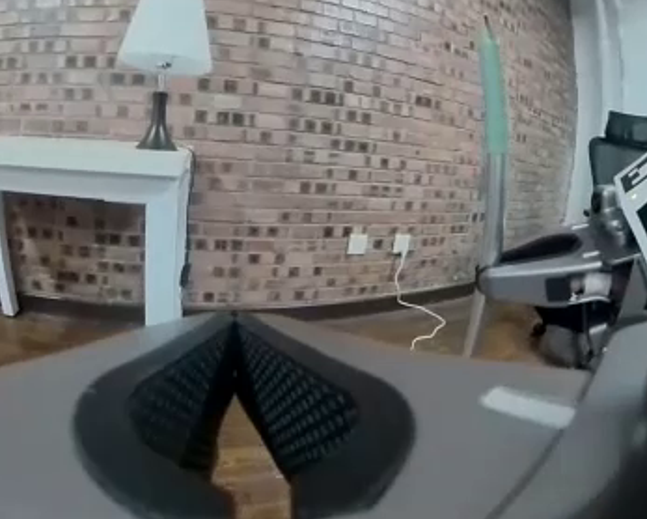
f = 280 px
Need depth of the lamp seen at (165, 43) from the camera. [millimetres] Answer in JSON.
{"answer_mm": 356}
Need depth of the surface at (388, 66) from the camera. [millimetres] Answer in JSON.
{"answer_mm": 1064}
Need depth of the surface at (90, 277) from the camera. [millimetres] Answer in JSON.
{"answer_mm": 878}
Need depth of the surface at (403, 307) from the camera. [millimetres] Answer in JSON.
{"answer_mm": 1631}
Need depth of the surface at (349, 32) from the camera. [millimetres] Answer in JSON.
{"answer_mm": 931}
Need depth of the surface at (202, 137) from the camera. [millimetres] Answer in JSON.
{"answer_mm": 855}
